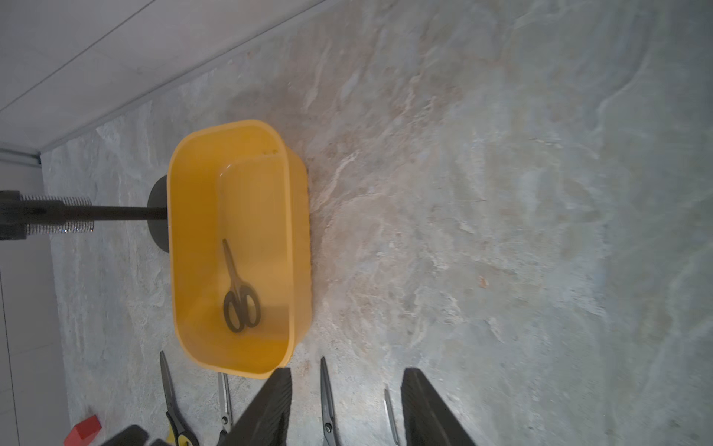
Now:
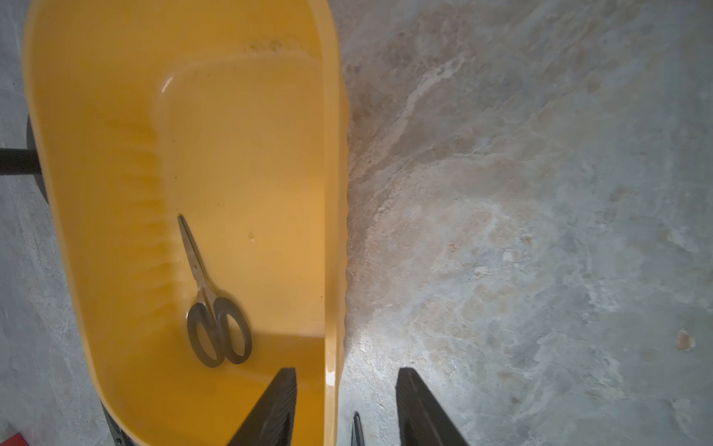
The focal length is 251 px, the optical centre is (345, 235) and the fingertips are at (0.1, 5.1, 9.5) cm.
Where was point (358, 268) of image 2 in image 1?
[318, 260]
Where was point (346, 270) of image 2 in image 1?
[311, 262]
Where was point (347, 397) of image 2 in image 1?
[317, 346]
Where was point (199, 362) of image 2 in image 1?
[228, 329]
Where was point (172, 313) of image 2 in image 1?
[215, 299]
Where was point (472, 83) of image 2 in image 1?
[363, 162]
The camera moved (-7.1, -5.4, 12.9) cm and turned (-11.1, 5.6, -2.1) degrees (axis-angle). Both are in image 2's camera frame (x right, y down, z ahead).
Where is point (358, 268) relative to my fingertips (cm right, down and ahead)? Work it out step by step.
In image 1: (318, 260)
Lens distortion: small
Without the rotation = (318, 260) rotated by (11.1, -5.6, 2.1) degrees = (293, 210)
Disparity in x = 293 - 358 = -65 px
Pixels from centre = 293 - 345 = -52 px
Depth = (focal length · move right - pixels from centre · move ahead) / disparity = (251 · (-7.1) - (-52) · 12.9) / (-65) = (-1782.1 - (-670.8)) / (-65) = -1111.3 / (-65) = 17.1 cm
Right of the camera = (x - centre x) · depth / focal length = (358 - 345) · 17.1 / 251 = 0.9 cm
Down from the camera = (y - centre y) · depth / focal length = (268 - 235) · 17.1 / 251 = 2.2 cm
Offset = (right, down, depth) - fingertips = (0.9, 2.2, 17.1) - (0.1, 5.1, 9.5) = (0.8, -2.9, 7.6) cm
Is that point where the fingertips would close? no
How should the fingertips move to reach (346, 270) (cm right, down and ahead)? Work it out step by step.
In image 1: (311, 262)
Lens distortion: small
Without the rotation = (311, 262) rotated by (11.1, -5.6, 2.1) degrees = (286, 211)
Disparity in x = 286 - 346 = -60 px
Pixels from centre = 286 - 345 = -59 px
Depth = (focal length · move right - pixels from centre · move ahead) / disparity = (251 · (-7.1) - (-59) · 12.9) / (-60) = (-1782.1 - (-761.1)) / (-60) = -1021 / (-60) = 17.0 cm
Right of the camera ≈ 0.1 cm
Down from the camera ≈ 2.2 cm
Offset = (right, down, depth) - fingertips = (0.1, 2.2, 17.0) - (0.1, 5.1, 9.5) = (0.0, -2.9, 7.5) cm
Is that point where the fingertips would close? no
